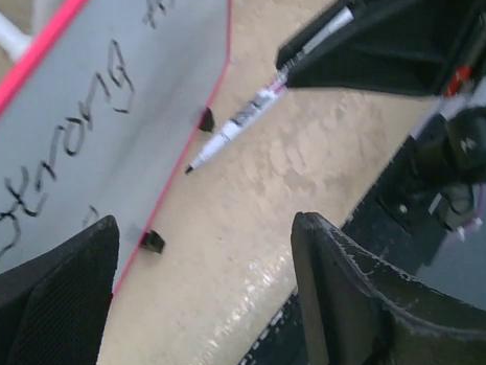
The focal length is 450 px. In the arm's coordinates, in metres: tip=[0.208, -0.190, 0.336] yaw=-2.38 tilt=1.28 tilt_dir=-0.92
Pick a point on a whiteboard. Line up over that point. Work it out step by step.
Whiteboard: at (65, 153)
Going straight down, the gripper lands at: (106, 301)
Gap right in the picture: about -0.051 m
Gap up in the picture: about 0.053 m
Picture right, in the arm's axes = (cos(yaw), sin(yaw)) = (cos(-2.38), sin(-2.38)) = (-0.724, -0.690)
Picture up, in the arm's axes = (-sin(yaw), cos(yaw)) = (0.690, -0.724)
Move = gap right * picture right + gap up * picture up = -0.051 * (-0.724, -0.690) + 0.053 * (0.690, -0.724) = (0.073, -0.003) m
Goal = tip + move = (0.208, -0.190) + (0.073, -0.003) = (0.281, -0.193) m
Length of the move = sqrt(0.073^2 + (-0.003)^2) = 0.073 m
Lined up before the move (within 0.02 m)? 0.073 >= 0.02, so no
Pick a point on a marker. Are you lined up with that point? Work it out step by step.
Marker: at (274, 90)
Going straight down, the gripper lands at: (106, 301)
Gap right in the picture: about 0.047 m
Gap up in the picture: about 0.085 m
Picture right, in the arm's axes = (cos(yaw), sin(yaw)) = (cos(-2.38), sin(-2.38)) = (-0.724, -0.690)
Picture up, in the arm's axes = (-sin(yaw), cos(yaw)) = (0.690, -0.724)
Move = gap right * picture right + gap up * picture up = 0.047 * (-0.724, -0.690) + 0.085 * (0.690, -0.724) = (0.025, -0.094) m
Goal = tip + move = (0.208, -0.190) + (0.025, -0.094) = (0.233, -0.284) m
Length of the move = sqrt(0.025^2 + (-0.094)^2) = 0.097 m
Lined up (within 0.02 m)? 0.097 >= 0.02, so no
